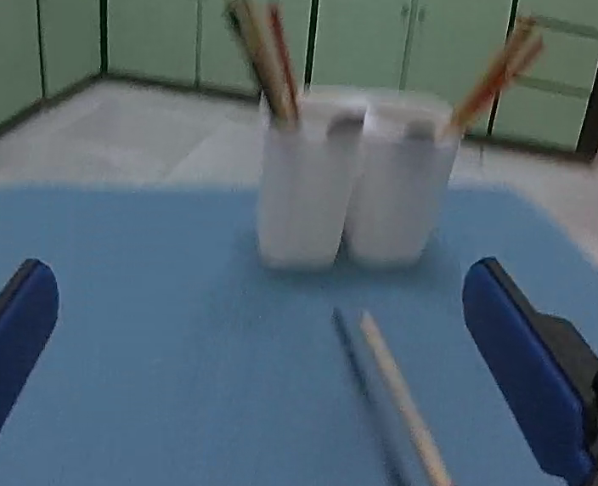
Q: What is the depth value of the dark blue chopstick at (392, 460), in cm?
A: 28.6 cm
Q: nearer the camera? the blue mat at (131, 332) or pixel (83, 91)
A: the blue mat at (131, 332)
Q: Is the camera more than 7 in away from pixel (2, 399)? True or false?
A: false
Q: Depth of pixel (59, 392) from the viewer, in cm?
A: 29.6 cm
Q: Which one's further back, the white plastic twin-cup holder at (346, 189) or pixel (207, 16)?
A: pixel (207, 16)
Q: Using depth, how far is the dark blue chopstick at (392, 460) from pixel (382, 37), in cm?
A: 178.2 cm
